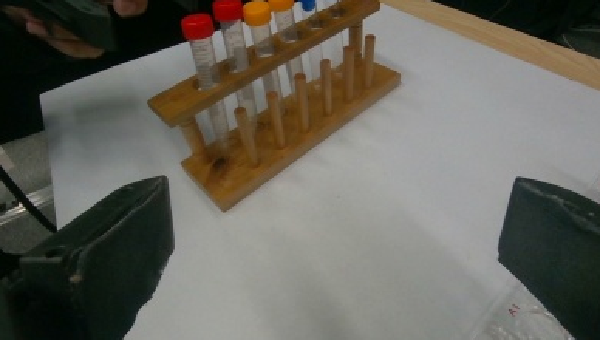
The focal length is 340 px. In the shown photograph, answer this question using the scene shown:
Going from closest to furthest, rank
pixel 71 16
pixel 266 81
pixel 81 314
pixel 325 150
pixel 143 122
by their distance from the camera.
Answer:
pixel 81 314 < pixel 71 16 < pixel 266 81 < pixel 325 150 < pixel 143 122

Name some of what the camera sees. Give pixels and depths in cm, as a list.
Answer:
- wooden tube rack [229, 166]: 29.5 cm

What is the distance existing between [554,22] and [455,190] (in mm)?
1534

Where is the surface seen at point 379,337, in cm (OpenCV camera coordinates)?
(4.8, 10.1, 20.2)

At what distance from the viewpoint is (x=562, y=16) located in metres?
1.309

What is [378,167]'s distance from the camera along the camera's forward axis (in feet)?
0.970

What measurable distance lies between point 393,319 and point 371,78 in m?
0.246

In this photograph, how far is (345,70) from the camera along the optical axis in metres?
0.315

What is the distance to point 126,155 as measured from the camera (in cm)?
34.5

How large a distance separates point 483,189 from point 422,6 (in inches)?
15.88

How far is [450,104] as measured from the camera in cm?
34.3

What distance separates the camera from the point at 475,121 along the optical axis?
0.323m

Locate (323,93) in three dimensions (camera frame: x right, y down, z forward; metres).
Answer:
(0.022, -0.070, 0.309)

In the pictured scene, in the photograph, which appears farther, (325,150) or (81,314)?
(325,150)

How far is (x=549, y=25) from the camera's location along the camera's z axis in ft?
4.460

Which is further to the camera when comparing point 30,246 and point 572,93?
point 30,246

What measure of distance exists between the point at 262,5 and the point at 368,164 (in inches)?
6.17

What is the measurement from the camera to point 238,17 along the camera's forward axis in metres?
0.246
